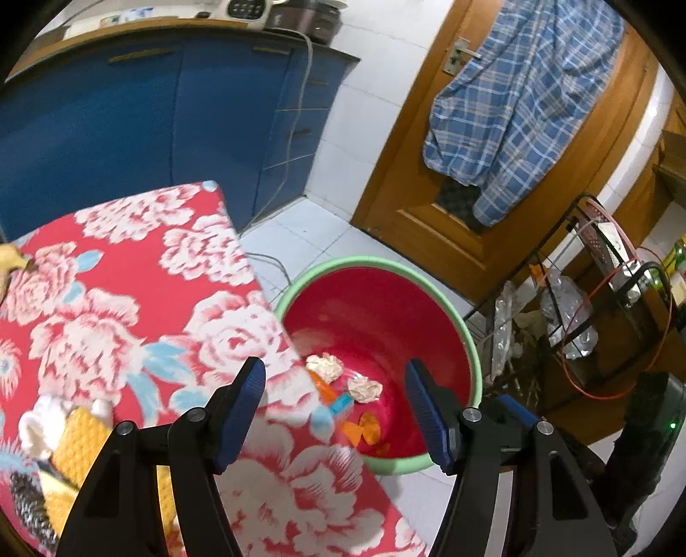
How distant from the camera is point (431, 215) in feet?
3.54

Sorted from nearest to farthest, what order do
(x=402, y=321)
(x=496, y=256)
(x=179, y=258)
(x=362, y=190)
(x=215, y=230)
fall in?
(x=179, y=258) < (x=215, y=230) < (x=402, y=321) < (x=496, y=256) < (x=362, y=190)

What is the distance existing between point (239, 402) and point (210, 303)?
6.00 inches

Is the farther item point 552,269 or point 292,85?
point 292,85

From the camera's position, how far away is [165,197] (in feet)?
0.91

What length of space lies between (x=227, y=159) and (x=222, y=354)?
2.368ft

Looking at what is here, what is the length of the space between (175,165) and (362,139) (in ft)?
2.64

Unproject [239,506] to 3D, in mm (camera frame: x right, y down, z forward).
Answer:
(-64, 140, 123)

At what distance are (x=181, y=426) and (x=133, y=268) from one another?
0.21m

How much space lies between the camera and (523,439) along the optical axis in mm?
62

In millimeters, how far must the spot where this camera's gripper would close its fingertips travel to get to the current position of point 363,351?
345

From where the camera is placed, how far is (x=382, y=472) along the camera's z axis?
180 mm

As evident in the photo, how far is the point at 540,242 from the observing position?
0.64m

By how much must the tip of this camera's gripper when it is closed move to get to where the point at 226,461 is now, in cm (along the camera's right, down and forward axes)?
(-3.3, 1.6, -6.7)

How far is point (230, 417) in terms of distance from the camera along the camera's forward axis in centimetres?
7.4

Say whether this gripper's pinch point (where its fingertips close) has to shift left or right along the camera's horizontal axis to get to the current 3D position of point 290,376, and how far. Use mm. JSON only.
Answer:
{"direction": "left", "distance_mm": 36}

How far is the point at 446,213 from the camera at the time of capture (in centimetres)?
104.2

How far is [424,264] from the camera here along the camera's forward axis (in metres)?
1.24

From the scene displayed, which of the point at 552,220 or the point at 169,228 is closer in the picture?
the point at 169,228

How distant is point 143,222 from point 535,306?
1178 mm

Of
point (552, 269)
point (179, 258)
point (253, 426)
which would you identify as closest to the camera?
point (253, 426)

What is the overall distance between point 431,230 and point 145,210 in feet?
3.64

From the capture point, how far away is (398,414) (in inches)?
16.45

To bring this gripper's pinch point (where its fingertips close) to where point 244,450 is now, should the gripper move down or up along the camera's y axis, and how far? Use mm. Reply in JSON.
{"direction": "down", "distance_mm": 73}

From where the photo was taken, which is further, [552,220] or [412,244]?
[412,244]

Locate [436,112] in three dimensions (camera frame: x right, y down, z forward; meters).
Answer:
(0.362, -0.656, 0.750)

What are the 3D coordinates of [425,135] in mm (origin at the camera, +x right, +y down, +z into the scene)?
(350, -622, 867)
